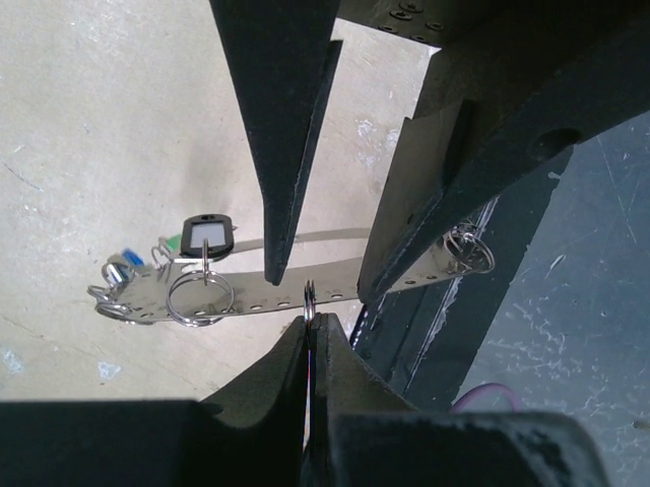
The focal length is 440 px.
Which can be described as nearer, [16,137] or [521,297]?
[16,137]

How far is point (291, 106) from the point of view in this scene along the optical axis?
0.246 feet

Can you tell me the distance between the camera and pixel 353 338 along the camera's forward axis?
370 mm

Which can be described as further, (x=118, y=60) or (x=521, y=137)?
(x=118, y=60)

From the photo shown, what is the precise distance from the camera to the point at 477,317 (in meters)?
0.37

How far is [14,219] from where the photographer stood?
1.050ft

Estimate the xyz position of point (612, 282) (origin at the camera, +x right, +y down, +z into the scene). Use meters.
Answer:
(0.258, 0.035, 0.378)

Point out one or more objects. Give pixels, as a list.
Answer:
- keyring (200, 297)
- small split ring (309, 295)

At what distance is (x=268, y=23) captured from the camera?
0.202ft

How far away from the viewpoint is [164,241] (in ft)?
1.10

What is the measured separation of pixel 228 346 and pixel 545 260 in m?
0.28

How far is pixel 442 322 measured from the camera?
370 millimetres

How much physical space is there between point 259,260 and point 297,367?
24.8 centimetres

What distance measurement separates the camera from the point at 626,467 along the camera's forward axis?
432 mm

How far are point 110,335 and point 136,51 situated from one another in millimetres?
214

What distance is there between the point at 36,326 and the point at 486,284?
0.36m

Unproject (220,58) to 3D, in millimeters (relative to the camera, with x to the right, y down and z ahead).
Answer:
(-73, -130, 308)

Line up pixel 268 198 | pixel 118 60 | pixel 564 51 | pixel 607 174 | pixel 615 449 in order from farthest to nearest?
pixel 615 449
pixel 607 174
pixel 118 60
pixel 268 198
pixel 564 51
